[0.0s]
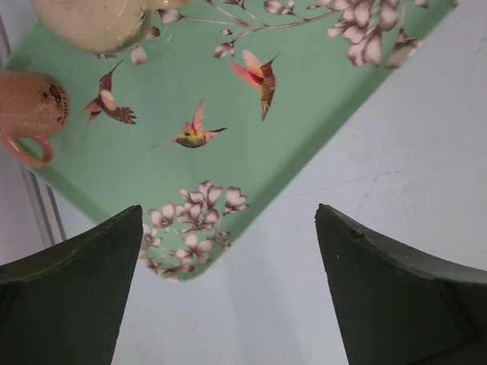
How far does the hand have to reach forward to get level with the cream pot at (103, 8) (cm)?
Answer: 17.3 cm from the fingertips.
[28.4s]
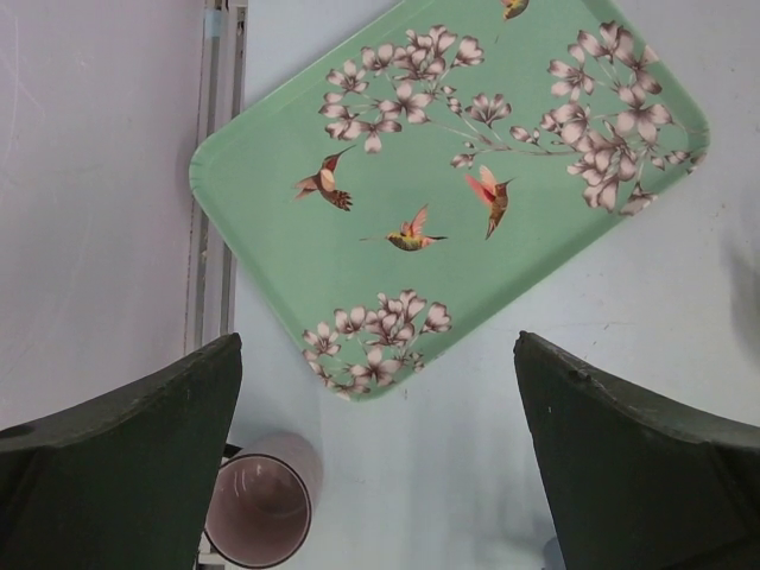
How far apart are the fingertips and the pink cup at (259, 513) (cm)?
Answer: Around 33.6 cm to the pink cup at (259, 513).
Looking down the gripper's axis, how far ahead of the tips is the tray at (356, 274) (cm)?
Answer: 22.0 cm or so.
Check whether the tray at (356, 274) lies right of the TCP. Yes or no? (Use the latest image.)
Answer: no
